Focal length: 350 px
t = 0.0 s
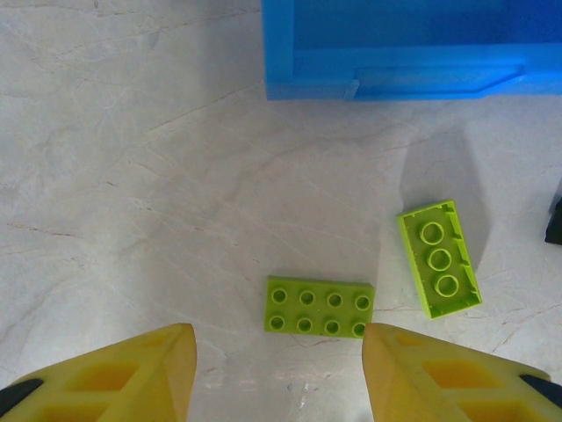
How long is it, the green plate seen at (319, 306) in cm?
Approx. 6.2 centimetres.
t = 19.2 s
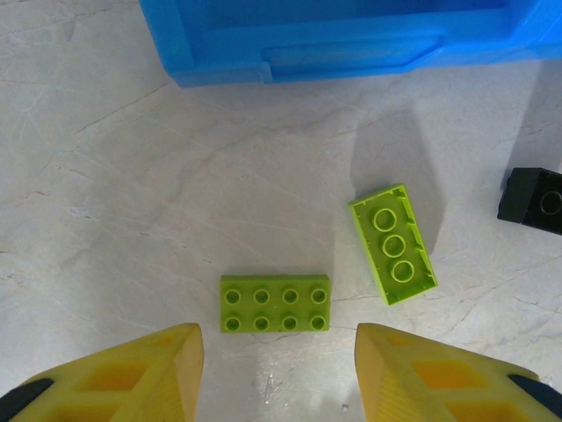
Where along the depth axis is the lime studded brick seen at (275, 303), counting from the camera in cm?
Approx. 19.6 centimetres.
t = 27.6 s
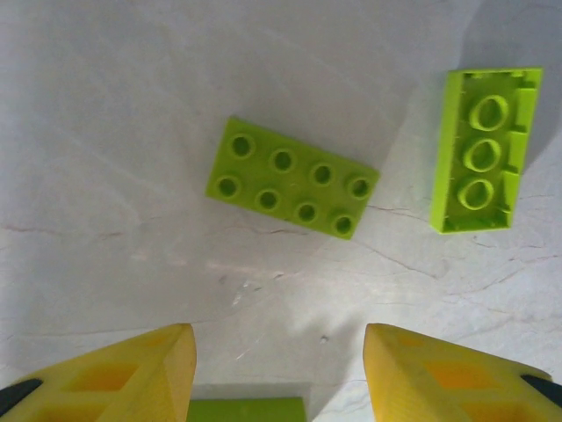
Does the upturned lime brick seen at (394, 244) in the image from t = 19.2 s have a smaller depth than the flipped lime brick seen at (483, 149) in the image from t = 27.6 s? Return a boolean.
False
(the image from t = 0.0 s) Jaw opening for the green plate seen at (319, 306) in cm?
Approx. 3.2 centimetres.
